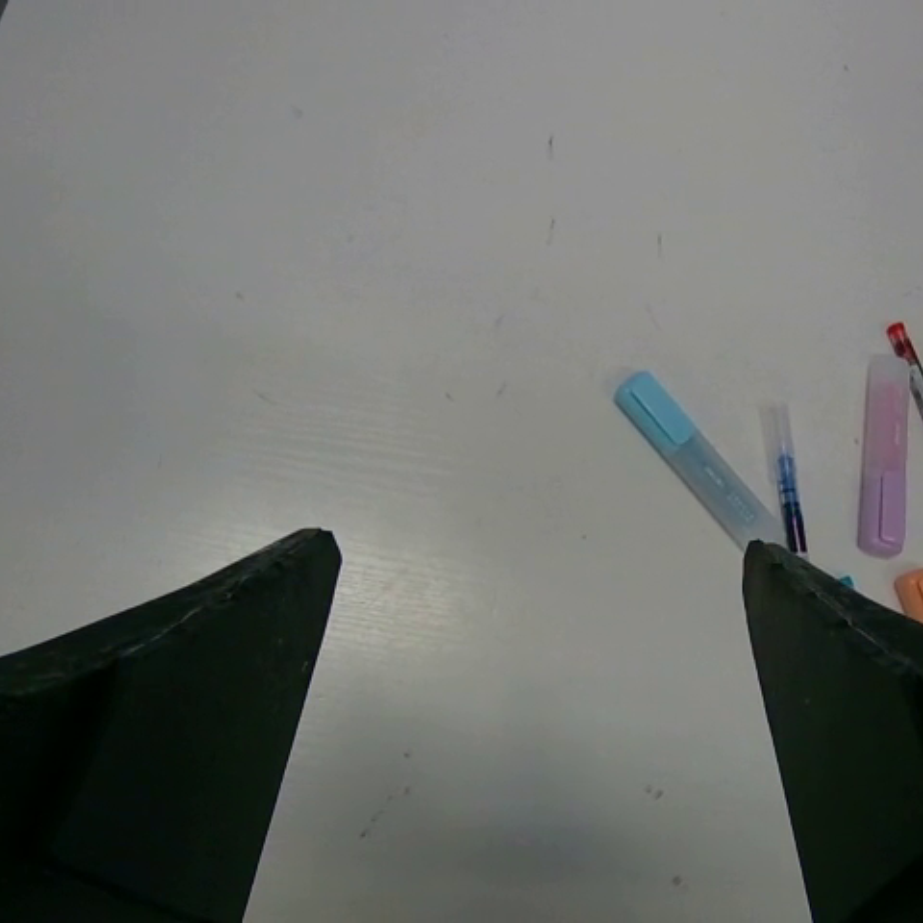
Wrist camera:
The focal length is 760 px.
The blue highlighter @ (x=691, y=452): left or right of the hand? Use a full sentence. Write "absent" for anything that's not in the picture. Compared with the jaws, the blue highlighter @ (x=691, y=452) is off to the right.
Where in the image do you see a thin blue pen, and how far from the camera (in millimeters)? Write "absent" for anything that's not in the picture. (x=787, y=500), 406 millimetres
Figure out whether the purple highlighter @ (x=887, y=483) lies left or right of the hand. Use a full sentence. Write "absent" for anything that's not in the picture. To reach the purple highlighter @ (x=887, y=483), the hand has to go right.
